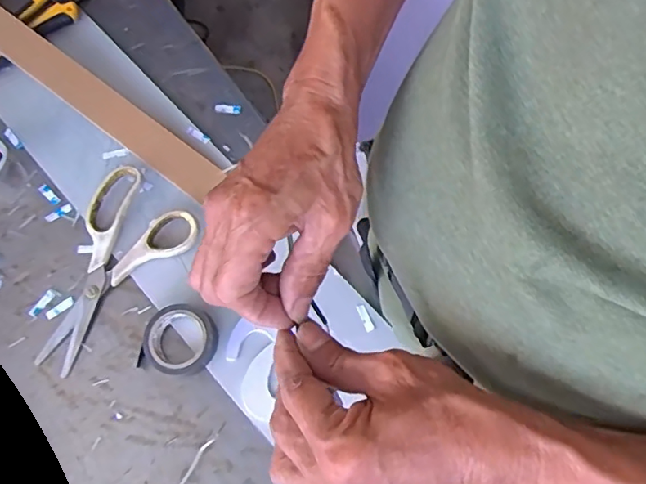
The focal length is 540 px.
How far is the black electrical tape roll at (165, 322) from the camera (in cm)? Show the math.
Edge pixels: (142, 339), (218, 339)
Actual size parallel to the image plane ≈ 6.3 cm
Apparent size = 218 - 142 = 76 px
Distance = focal length × actual size / apparent size = 540 × 6.3 / 76 = 44.8 cm
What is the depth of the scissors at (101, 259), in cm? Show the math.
Edge pixels: (186, 211), (36, 365)
Actual size parallel to the image plane ≈ 19.1 cm
Apparent size = √((186 - 36)² + (365 - 211)²) = 215 px
Distance = focal length × actual size / apparent size = 540 × 19.1 / 215 = 48.0 cm
